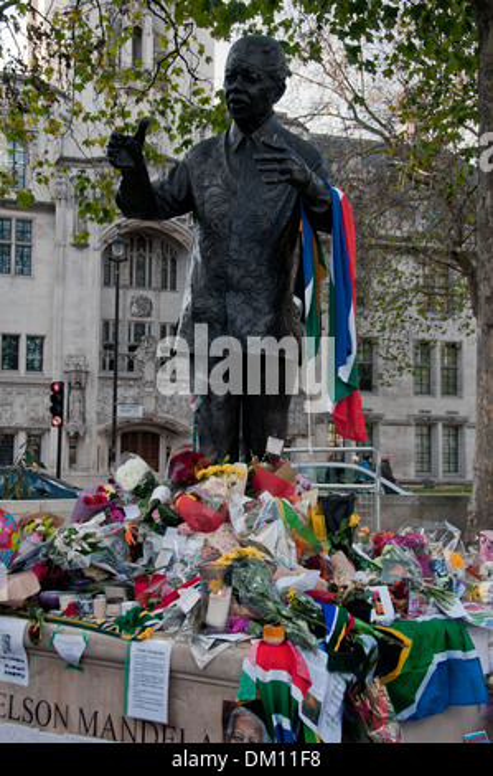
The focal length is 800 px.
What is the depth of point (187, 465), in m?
4.086
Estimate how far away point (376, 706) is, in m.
2.926
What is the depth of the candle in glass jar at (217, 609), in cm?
302.0
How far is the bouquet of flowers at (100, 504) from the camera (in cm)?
423.4
